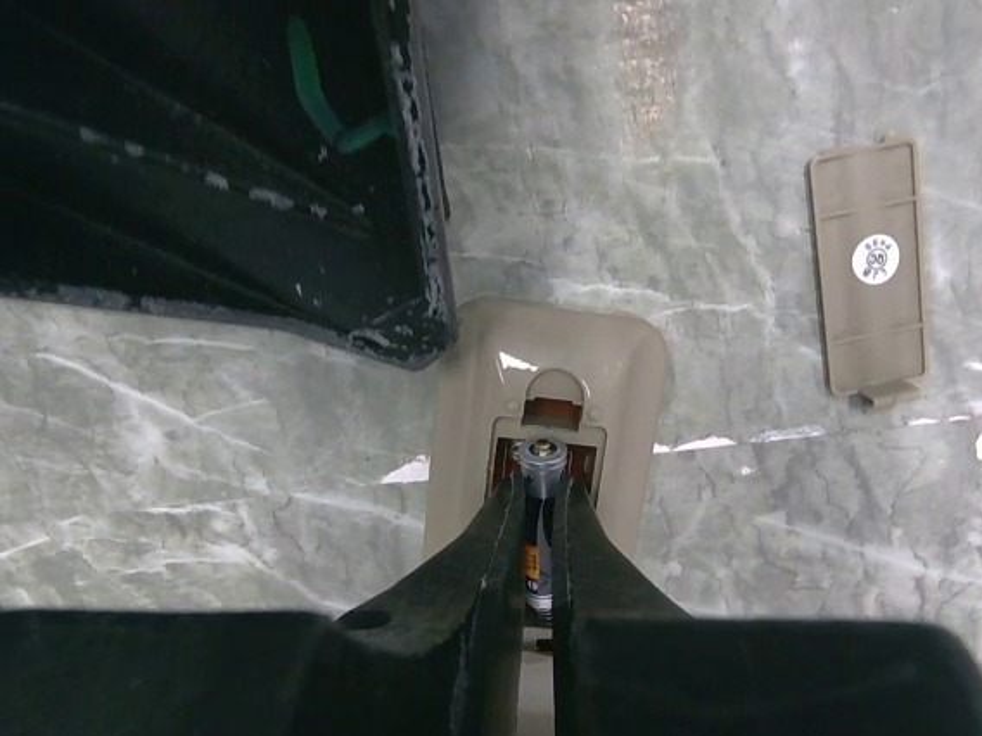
Should the gripper move to the right or to the left in order to pull away from the beige battery cover at pixel column 867, row 216?
Answer:
left
Tell me whether the dark grey battery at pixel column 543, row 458 is left or right of the beige battery cover at pixel column 867, row 216 in the image.
Answer:
left
Picture-wise, is the dark grey battery up or down from the beige battery cover at pixel column 867, row 216?
Answer:
down
